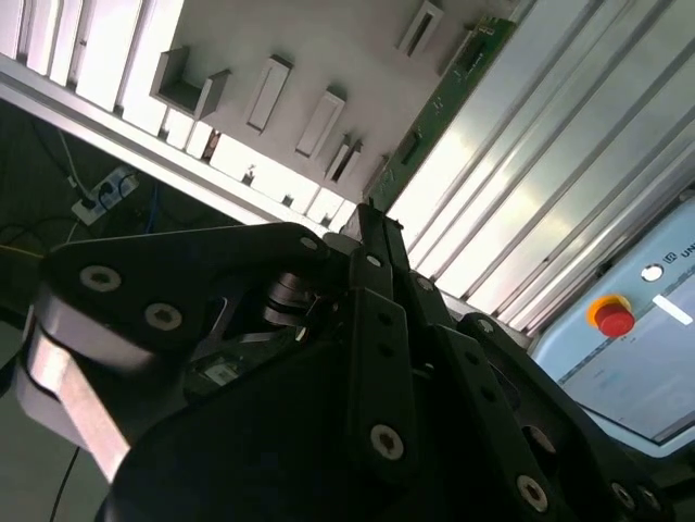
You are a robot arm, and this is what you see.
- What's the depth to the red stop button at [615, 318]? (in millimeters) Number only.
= 370
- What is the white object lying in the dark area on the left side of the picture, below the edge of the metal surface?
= It appears to be a white power strip with cables plugged into it.
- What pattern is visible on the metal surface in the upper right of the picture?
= The metal surface is marked by parallel grooves running diagonally.
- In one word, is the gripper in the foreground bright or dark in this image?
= Dark.
